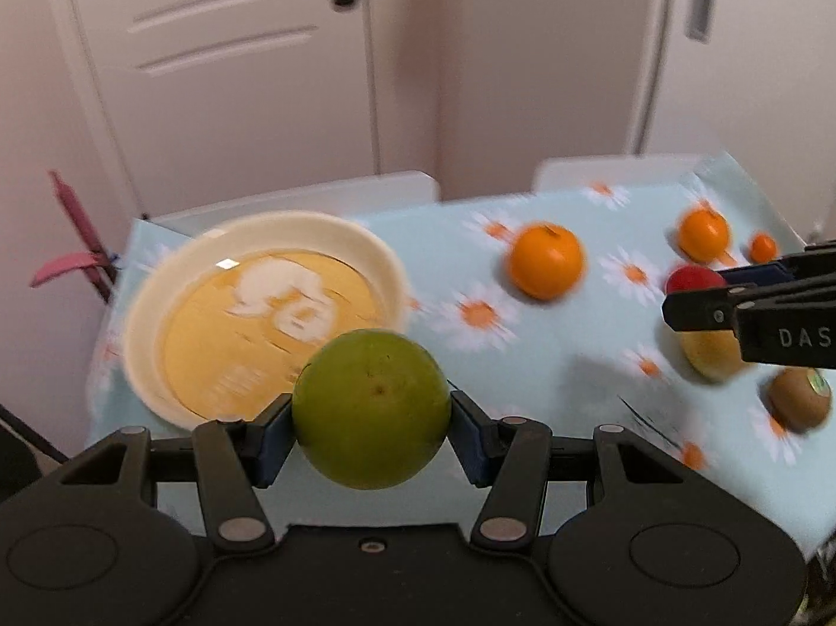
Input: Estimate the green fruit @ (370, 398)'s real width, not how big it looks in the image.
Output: about 4.8 centimetres
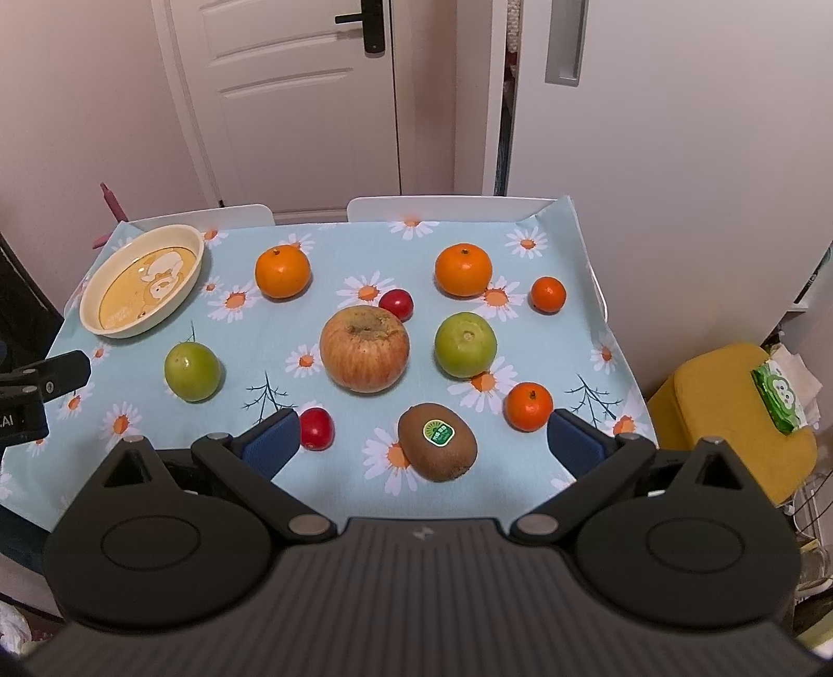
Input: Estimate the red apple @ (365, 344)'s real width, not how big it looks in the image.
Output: about 7.0 centimetres
